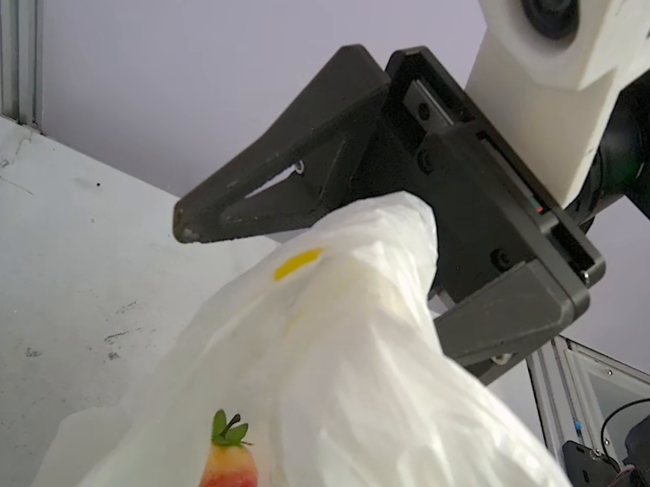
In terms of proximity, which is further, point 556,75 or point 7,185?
point 7,185

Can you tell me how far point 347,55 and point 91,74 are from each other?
580 millimetres

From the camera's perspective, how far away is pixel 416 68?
182 millimetres

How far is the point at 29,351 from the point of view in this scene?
0.399 metres

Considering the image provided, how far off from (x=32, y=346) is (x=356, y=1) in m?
0.446

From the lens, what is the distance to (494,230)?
0.500 ft

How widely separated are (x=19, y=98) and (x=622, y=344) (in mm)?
872

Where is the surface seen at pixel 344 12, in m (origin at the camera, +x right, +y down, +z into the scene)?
(0.025, -0.231, 0.583)

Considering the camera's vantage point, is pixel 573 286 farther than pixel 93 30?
No

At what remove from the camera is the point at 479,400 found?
7.5 cm

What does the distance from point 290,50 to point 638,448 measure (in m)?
0.525

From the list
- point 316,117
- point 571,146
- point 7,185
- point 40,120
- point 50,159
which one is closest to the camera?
point 571,146

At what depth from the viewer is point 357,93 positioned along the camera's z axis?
170 millimetres

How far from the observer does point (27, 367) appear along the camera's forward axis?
387 mm

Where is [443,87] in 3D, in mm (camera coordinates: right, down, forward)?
(42, -49, 178)

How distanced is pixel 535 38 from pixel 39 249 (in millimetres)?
487

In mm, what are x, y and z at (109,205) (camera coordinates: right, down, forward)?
(-231, -34, 580)

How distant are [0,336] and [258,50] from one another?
38.8 cm

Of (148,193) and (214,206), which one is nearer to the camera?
(214,206)

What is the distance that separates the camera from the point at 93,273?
488 mm

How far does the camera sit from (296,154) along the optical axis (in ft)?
0.535

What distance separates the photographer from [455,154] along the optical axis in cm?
15.9

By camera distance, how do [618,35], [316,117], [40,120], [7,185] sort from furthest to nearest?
[40,120] > [7,185] > [316,117] > [618,35]
